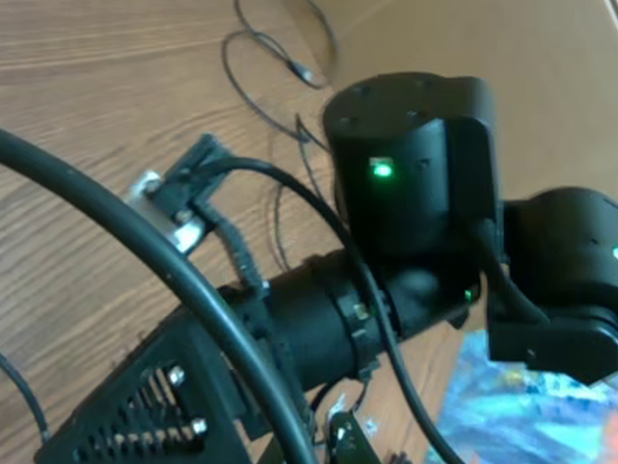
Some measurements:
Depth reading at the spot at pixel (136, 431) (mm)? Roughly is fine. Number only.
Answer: 206
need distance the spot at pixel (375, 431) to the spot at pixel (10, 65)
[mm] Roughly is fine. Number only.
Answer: 563
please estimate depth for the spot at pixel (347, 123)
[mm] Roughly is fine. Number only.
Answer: 211
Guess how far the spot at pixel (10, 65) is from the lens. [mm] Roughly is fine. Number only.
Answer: 477
